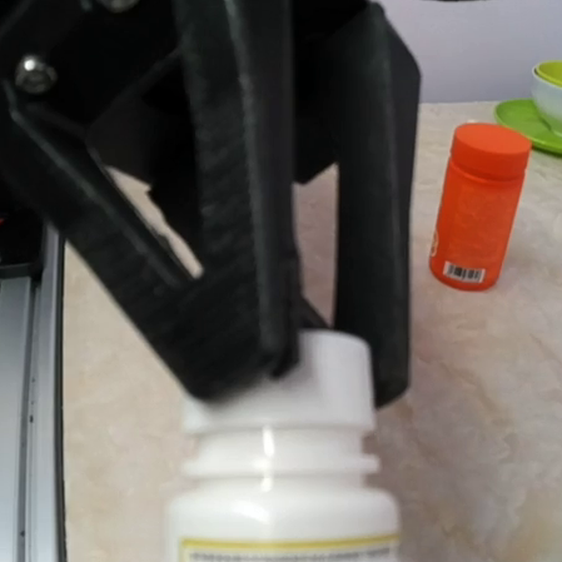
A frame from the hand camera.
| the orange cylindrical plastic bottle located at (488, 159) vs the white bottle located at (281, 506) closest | the white bottle |
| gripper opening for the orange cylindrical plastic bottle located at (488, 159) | 1.9 inches |
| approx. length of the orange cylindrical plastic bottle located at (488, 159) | 4.5 inches |
